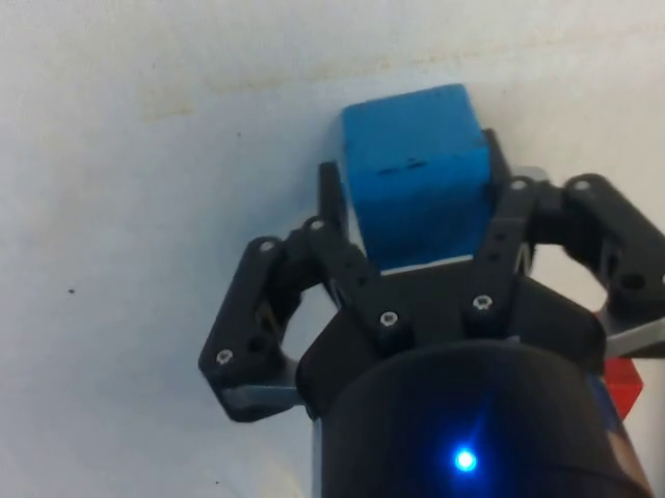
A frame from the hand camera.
Question: What's the z-distance of the spot at (221,214) from the camera?
Answer: ~0.289 metres

Question: What distance separates the spot at (182,162) from the camera?
Answer: ~0.271 metres

Question: how far past the spot at (487,323) is the spot at (36,339), depth-wise
Answer: ~0.205 metres

Question: The spot at (487,323) from the spot at (117,284), distance?
Answer: ~0.228 metres

Question: Compute the depth of the spot at (342,55) in camera coordinates.
Answer: ~0.242 metres

Question: Depth-wise, the spot at (634,71) or the spot at (117,284): which comes first?
Answer: The spot at (634,71)

